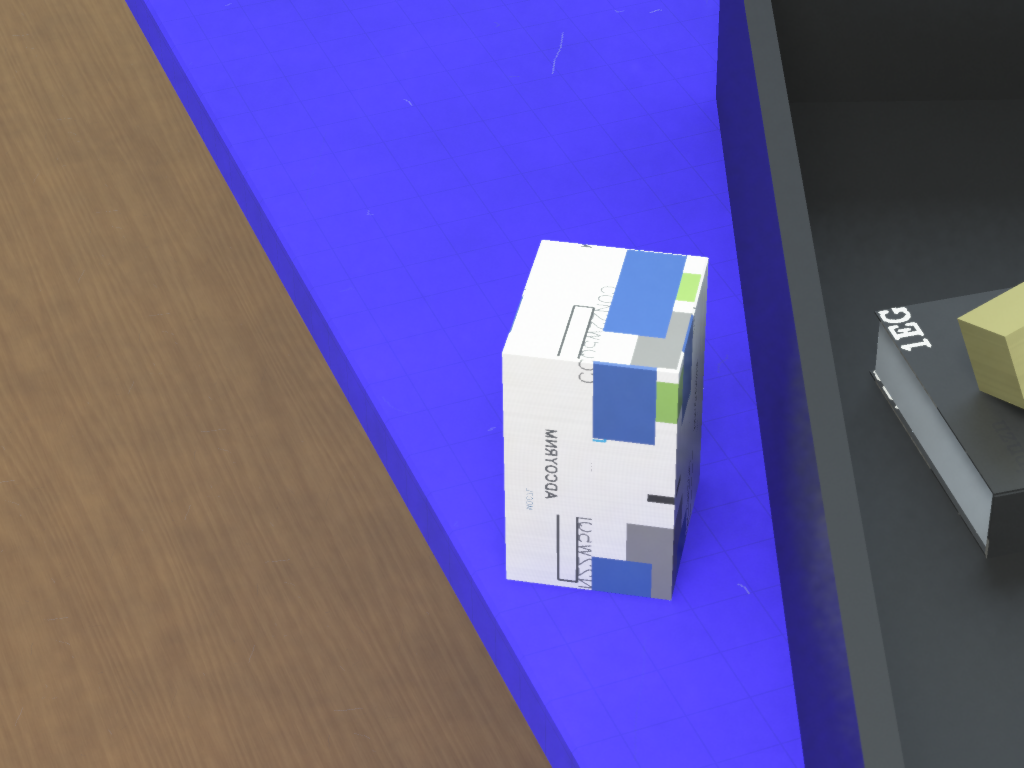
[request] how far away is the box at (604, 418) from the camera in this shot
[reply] 38.0 inches
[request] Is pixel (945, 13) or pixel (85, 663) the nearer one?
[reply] pixel (945, 13)
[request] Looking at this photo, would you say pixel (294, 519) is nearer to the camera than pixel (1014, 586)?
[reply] no
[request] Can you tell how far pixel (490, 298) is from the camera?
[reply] 46.2 inches
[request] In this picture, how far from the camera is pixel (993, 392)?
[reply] 41.3 inches
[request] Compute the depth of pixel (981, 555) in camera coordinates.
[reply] 40.4 inches
